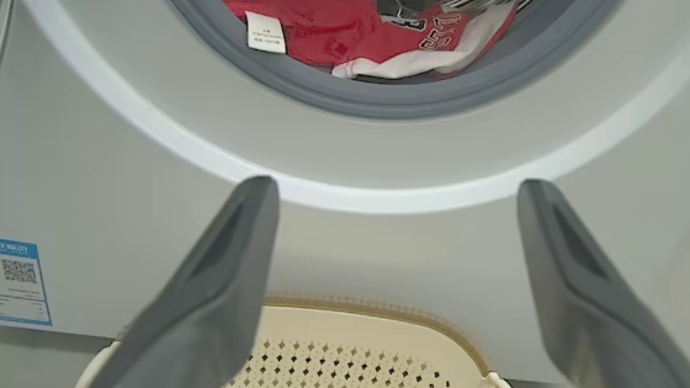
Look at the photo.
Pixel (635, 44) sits 0.354 m from the camera.
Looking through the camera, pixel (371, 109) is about 0.375 m away.
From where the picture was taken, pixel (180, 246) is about 0.446 m away.
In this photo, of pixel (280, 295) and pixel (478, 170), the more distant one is pixel (280, 295).
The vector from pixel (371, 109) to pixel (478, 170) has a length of 0.088 m.
